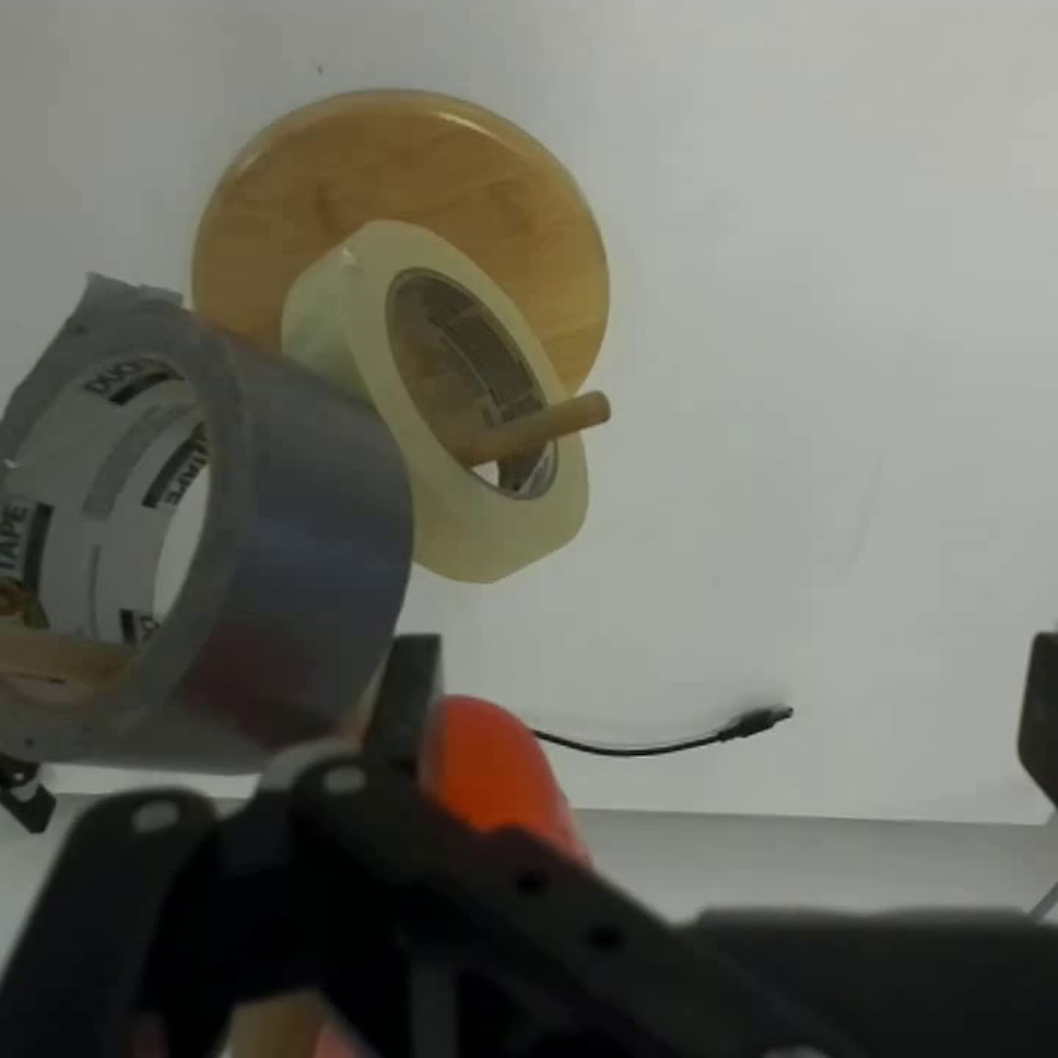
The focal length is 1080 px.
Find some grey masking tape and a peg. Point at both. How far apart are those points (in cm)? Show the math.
Grey masking tape: at (321, 544), depth: about 22.0 cm
Peg: at (34, 653), depth: about 23.1 cm
Offset across the image: about 6.7 cm
Depth offset = 23.1 - 22.0 = 1.1 cm
Total distance = sqrt(offset across the image^2 + depth offset^2) = sqrt(6.7^2 + 1.1^2) = 6.8 cm
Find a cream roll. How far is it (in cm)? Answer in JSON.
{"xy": [488, 541], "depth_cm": 30.7}
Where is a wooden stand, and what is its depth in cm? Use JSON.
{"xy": [385, 149], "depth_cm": 37.8}
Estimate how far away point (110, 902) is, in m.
0.096
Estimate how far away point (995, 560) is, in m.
0.524
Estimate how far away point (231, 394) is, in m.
0.214
